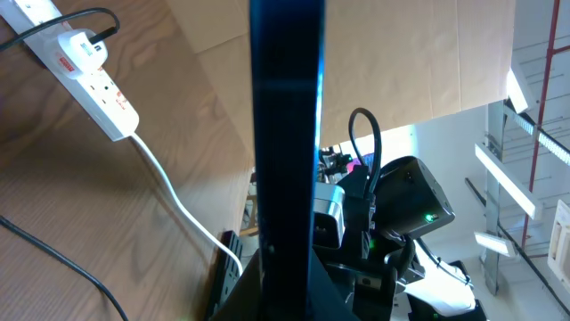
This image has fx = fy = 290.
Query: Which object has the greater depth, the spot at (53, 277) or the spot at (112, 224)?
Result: The spot at (112, 224) sits farther back.
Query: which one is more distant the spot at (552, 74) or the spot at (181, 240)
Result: The spot at (552, 74) is farther.
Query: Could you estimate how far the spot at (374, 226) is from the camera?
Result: Looks like 257 mm.
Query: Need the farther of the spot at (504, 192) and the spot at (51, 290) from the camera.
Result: The spot at (504, 192) is further.
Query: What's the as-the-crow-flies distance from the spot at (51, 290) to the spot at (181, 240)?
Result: 230 mm or so.
